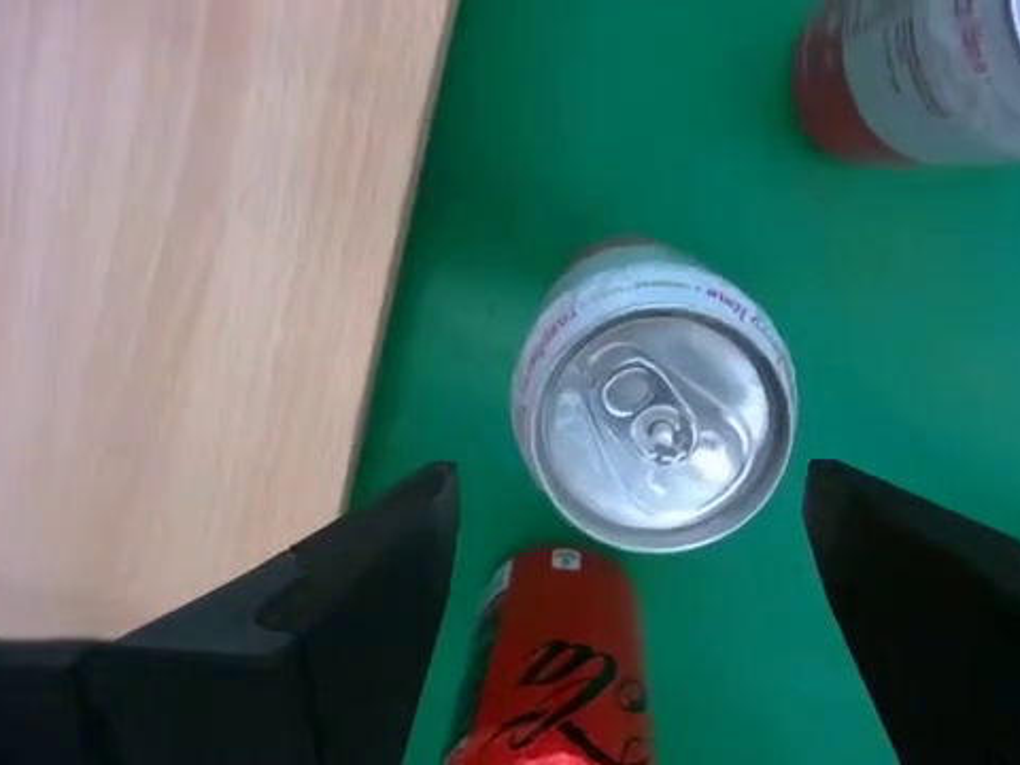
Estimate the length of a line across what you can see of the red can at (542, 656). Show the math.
Actual size ≈ 5.5 cm
Edge pixels: (474, 656), (640, 656)
Apparent size = 640 − 474 = 166 px
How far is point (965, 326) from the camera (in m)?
0.263
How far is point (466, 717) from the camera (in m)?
0.207
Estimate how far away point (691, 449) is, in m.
0.145
